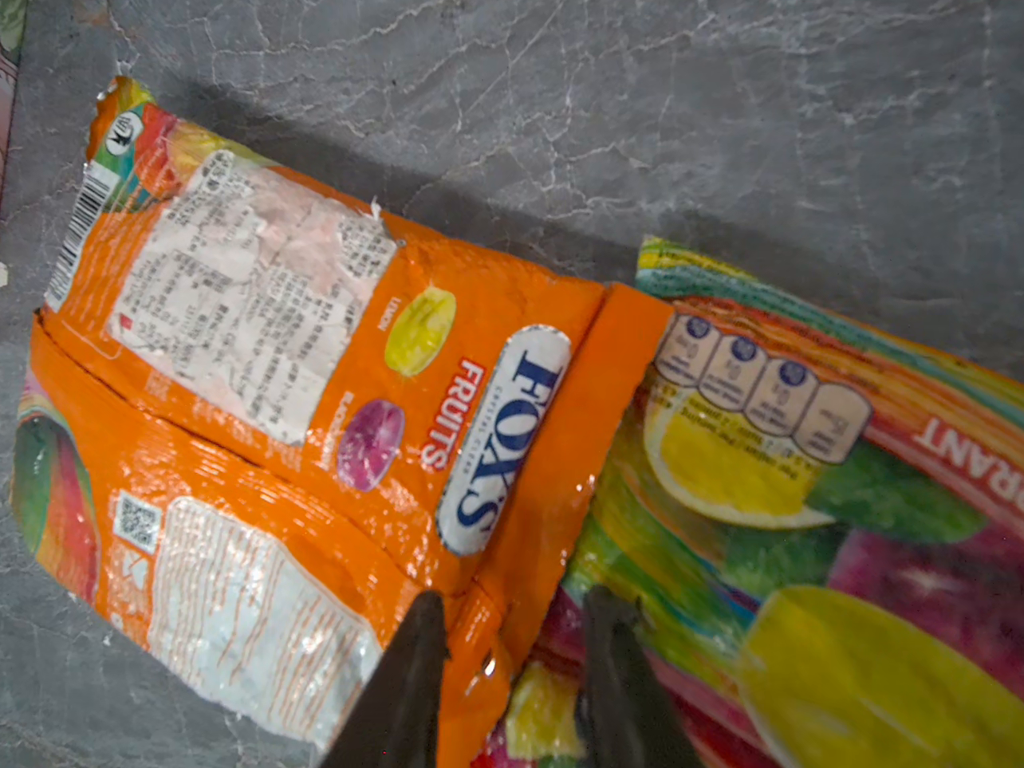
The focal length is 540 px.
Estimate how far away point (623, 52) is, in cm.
11.9
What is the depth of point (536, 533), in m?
0.102
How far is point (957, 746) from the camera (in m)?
0.077
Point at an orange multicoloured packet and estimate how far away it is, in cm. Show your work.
Position in the image: (301, 376)
Edges: (185, 681), (383, 212)
Span in the image = √((383 - 185)² + (681 - 212)²) = 509 px
Actual span ≈ 11.1 cm
Depth = focal length · actual span / span in the image = 540 · 11.1 / 509 = 11.8 cm
